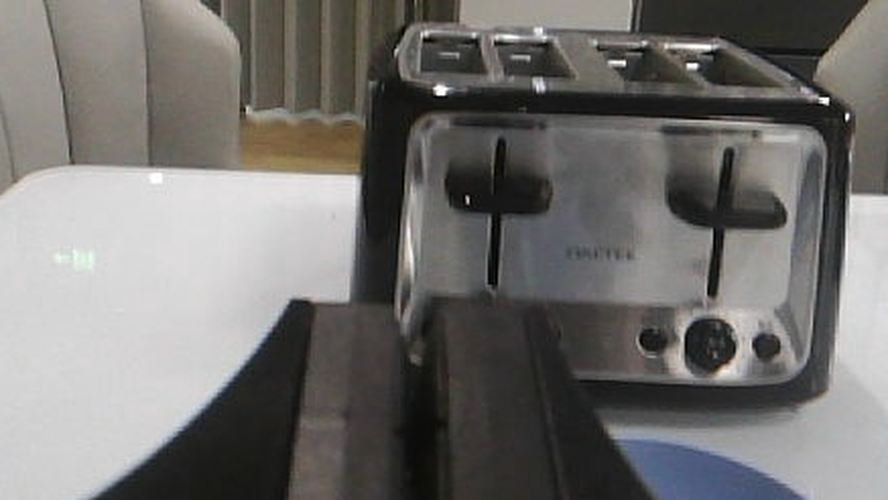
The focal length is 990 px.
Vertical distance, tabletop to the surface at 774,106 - 173 mm
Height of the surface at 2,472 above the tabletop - 0 mm
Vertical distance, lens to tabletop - 276 mm
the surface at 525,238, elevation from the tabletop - 99 mm
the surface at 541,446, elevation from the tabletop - 228 mm
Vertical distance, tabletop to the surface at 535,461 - 228 mm
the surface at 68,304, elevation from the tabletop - 0 mm
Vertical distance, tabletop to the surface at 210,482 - 229 mm
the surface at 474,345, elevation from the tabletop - 228 mm
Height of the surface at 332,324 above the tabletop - 228 mm
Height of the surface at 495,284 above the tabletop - 72 mm
